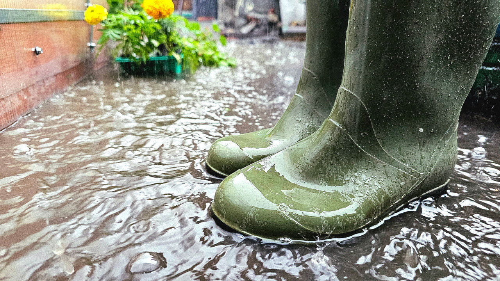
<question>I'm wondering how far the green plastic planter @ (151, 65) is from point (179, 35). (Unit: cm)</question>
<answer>Somewhere around 19.6 cm.</answer>
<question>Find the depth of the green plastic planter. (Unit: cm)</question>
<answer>191.7 cm, roughly.</answer>
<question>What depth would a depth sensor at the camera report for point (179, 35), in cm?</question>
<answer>200.7 cm or so.</answer>
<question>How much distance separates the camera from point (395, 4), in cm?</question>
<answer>The depth is 66.0 cm.</answer>
